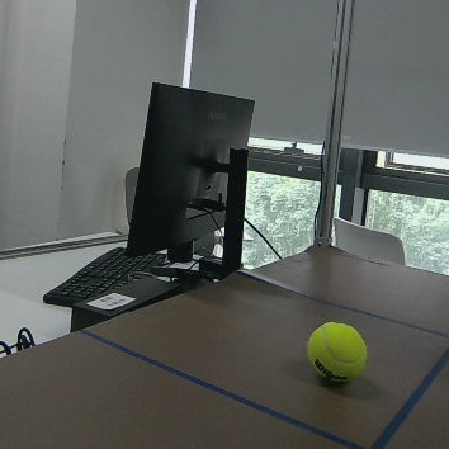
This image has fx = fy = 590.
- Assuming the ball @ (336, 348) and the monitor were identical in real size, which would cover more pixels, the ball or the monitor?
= the ball
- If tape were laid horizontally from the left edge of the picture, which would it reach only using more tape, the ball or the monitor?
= the ball
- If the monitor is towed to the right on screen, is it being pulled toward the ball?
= yes
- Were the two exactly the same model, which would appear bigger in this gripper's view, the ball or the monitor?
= the ball
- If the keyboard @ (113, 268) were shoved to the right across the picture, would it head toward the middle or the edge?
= the middle
